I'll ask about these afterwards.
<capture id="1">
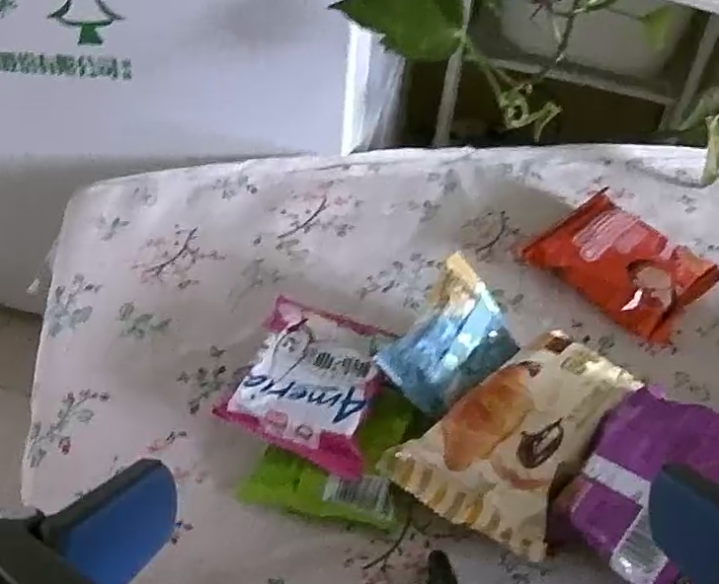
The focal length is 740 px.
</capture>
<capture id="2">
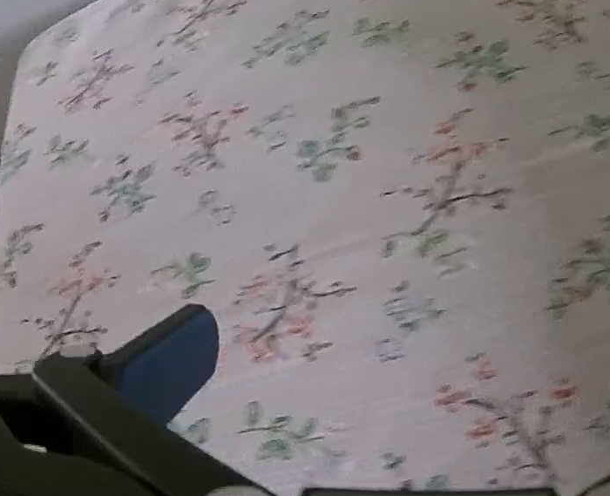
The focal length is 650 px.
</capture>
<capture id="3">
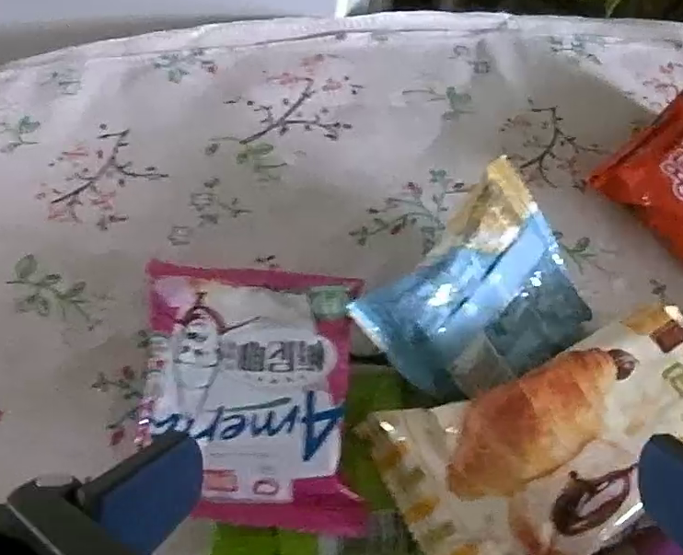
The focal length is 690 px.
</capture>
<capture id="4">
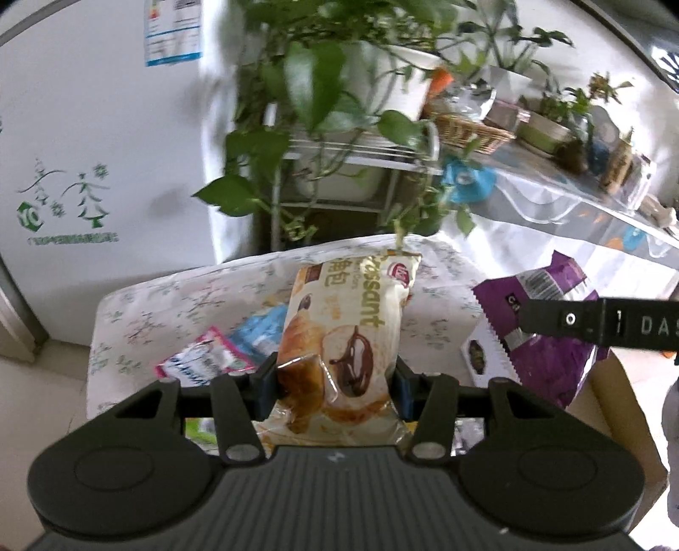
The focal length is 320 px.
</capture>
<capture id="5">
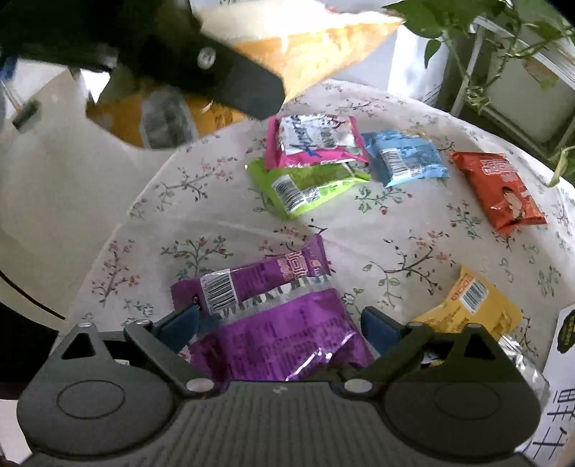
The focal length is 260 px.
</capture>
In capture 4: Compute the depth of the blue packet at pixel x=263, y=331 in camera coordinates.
32.1 centimetres.
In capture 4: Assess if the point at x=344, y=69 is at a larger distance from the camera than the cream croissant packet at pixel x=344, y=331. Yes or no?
Yes.
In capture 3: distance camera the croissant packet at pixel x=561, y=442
17.4 centimetres.
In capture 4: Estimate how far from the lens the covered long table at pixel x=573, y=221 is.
52.1 centimetres.
